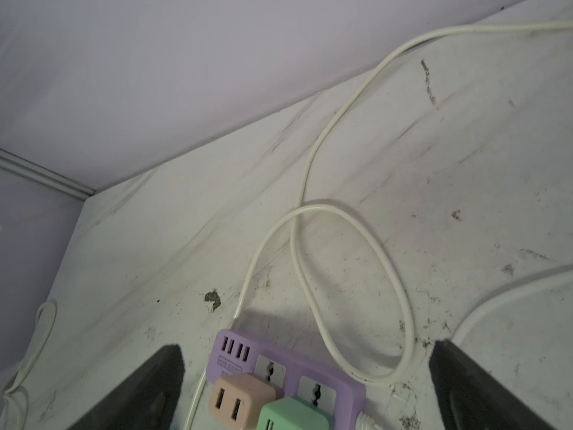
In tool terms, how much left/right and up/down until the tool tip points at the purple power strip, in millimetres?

68 millimeters to the left; 162 millimeters down

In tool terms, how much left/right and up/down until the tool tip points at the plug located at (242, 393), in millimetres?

45 millimeters to the left; 122 millimeters down

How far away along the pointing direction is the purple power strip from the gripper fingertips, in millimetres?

114 millimeters

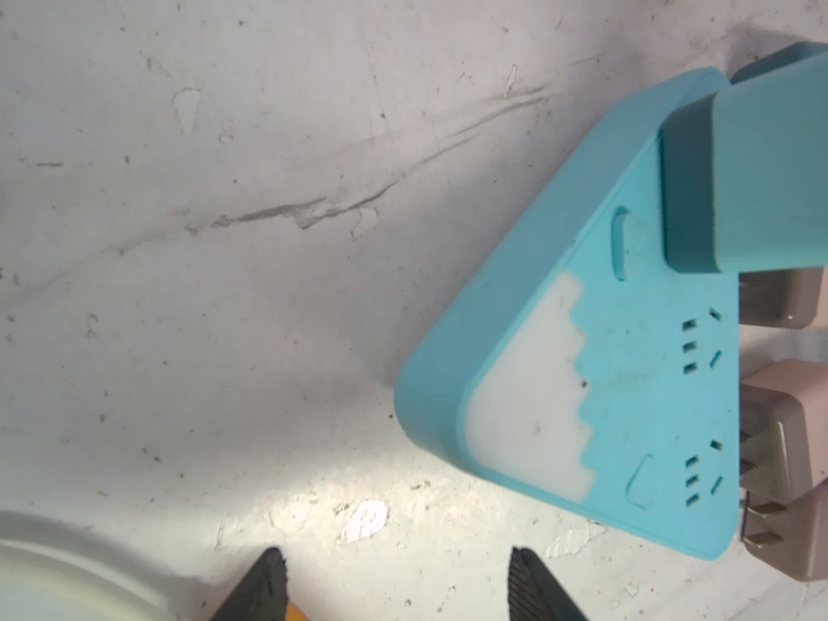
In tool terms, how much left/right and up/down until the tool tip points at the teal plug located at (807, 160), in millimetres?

84 millimeters to the right; 81 millimeters up

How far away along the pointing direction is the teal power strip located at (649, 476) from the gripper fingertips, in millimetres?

29 millimeters

